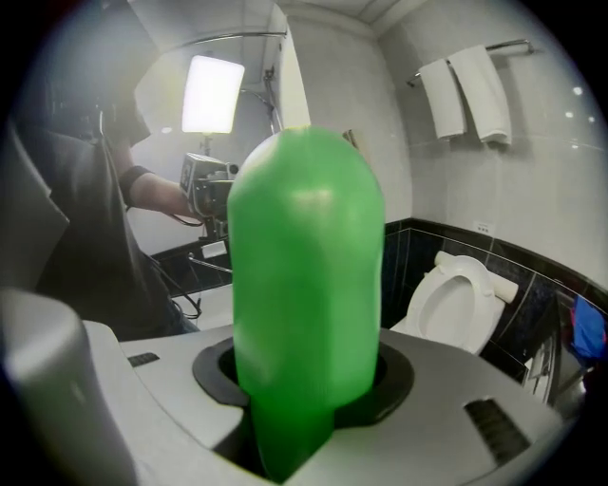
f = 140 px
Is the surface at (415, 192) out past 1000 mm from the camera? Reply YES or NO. NO
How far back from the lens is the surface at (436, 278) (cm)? 44.4 cm
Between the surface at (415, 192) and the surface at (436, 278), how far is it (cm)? 49.2 cm
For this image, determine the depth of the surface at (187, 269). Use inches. 46.5 in
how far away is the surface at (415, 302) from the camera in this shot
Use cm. 52.0 cm
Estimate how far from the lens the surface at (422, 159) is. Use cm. 55.2 cm
